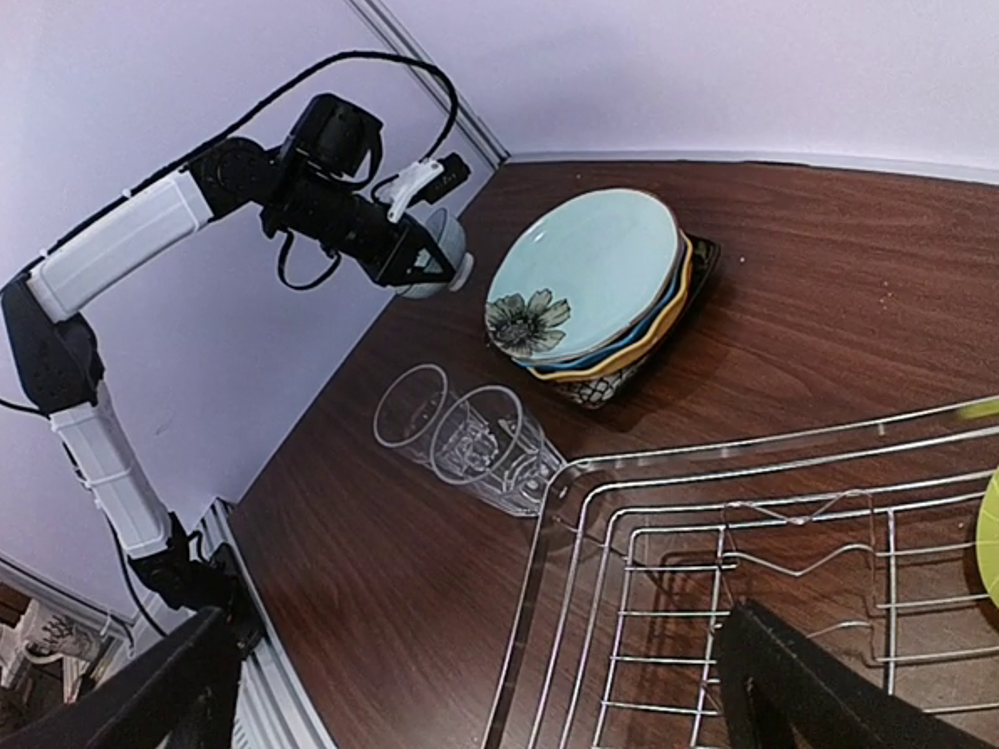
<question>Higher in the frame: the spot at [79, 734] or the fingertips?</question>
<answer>The fingertips are higher in the frame.</answer>
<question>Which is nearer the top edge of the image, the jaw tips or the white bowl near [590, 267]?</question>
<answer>The white bowl near [590, 267] is closer to the top edge than the jaw tips.</answer>
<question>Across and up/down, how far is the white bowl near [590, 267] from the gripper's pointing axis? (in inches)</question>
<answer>The alignment correction needed for the white bowl near [590, 267] in the gripper frame is 4.1 inches to the right and 2.0 inches down.</answer>
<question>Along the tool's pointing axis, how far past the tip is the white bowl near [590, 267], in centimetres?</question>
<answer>It's 42.5 centimetres.</answer>
